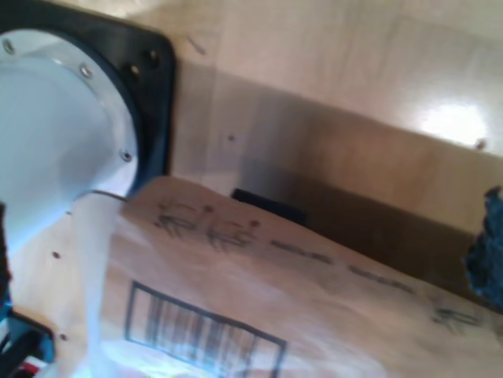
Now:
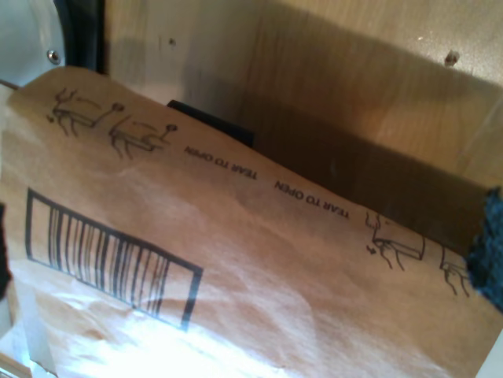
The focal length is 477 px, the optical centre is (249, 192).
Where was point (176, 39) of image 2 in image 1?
[235, 136]
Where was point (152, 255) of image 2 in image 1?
[242, 332]
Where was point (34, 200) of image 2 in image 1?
[138, 290]
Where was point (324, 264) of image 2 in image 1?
[396, 335]
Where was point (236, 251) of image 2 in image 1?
[319, 327]
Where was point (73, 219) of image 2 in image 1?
[172, 304]
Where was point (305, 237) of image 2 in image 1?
[378, 312]
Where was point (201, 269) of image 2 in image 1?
[286, 343]
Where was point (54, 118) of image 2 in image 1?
[160, 223]
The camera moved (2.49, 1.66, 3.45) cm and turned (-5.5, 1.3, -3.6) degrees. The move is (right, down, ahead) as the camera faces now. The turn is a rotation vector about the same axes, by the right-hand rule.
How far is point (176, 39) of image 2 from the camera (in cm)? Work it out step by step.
Match in image 1: (235, 136)
Lens distortion: small
Corrected for the turn = (235, 136) rotated by (5.5, -1.3, 3.6) degrees = (229, 88)
Parallax in x = 229 − 176 = 53 px
Pixels from centre = 229 − 249 = -20 px
Depth = (focal length × move right − pixels from centre × move ahead) ÷ parallax = (477 × 2.49 − (-20) × 3.45) ÷ 53 = (1187.73 − (-69)) ÷ 53 = 1256.73 ÷ 53 = 23.7 cm
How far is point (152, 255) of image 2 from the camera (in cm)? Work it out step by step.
Match in image 1: (242, 332)
Lens distortion: small
Corrected for the turn = (242, 332) rotated by (5.5, -1.3, 3.6) degrees = (224, 283)
Parallax in x = 224 − 152 = 72 px
Pixels from centre = 224 − 249 = -25 px
Depth = (focal length × move right − pixels from centre × move ahead) ÷ parallax = (477 × 2.49 − (-25) × 3.45) ÷ 72 = (1187.73 − (-86.25)) ÷ 72 = 1273.98 ÷ 72 = 17.7 cm
